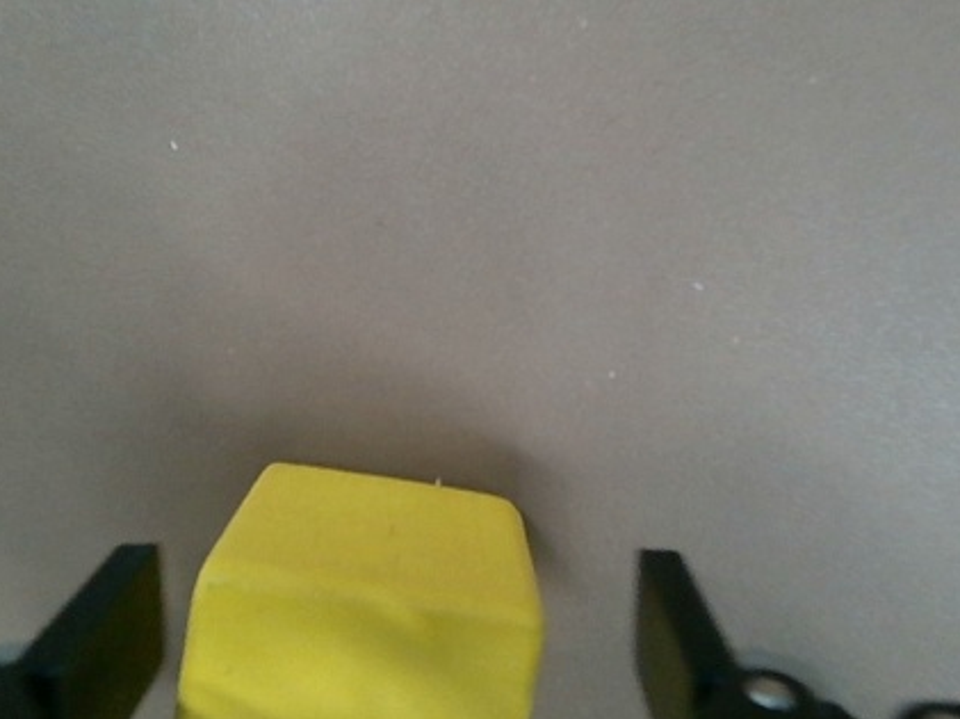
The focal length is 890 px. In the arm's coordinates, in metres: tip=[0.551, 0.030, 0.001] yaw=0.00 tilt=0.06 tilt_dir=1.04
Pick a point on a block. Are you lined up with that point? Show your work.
Block: pixel (356, 637)
Spot straight below the gripper: (408, 578)
Error right in the picture ≈ -0.006 m
Error up in the picture ≈ 0.011 m, ignoring height (the point only appears below the landing spot because of the viewpoint)
Picture right, in the arm's axes = (cos(yaw), sin(yaw)) = (cos(0.00), sin(0.00)) = (1.000, 0.000)
Picture up, in the arm's axes = (-sin(yaw), cos(yaw)) = (0.000, 1.000)
Move = error right × picture right + error up × picture up = -0.006 × (1.000, 0.000) + 0.011 × (0.000, 1.000) = (-0.006, 0.011) m
New position = tip + move = (0.551, 0.030) + (-0.006, 0.011) = (0.545, 0.041) m
Length of the move = √((-0.006)² + 0.011²) = 0.013 m
Lined up (within 0.02 m)? 0.013 < 0.02, so yes
